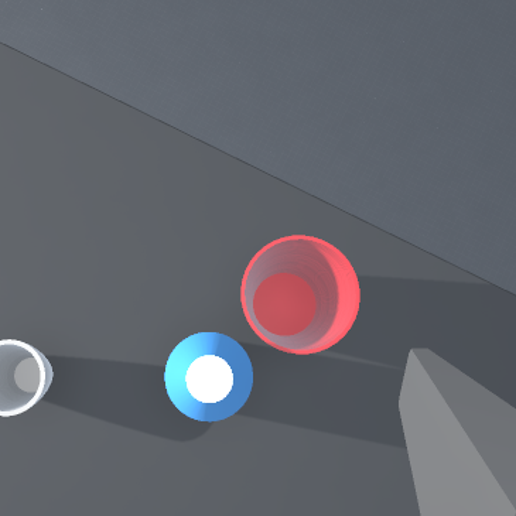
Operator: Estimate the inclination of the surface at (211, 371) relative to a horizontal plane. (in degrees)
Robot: 0
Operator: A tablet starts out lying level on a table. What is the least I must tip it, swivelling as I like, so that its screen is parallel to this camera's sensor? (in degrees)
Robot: 10
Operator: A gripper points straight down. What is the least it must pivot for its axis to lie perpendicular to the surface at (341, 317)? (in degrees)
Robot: 82
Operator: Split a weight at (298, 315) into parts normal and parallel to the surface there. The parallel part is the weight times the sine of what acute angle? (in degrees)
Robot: 0
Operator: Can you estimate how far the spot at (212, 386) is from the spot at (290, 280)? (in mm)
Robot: 211
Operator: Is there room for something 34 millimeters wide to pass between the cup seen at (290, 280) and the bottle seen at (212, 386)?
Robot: no
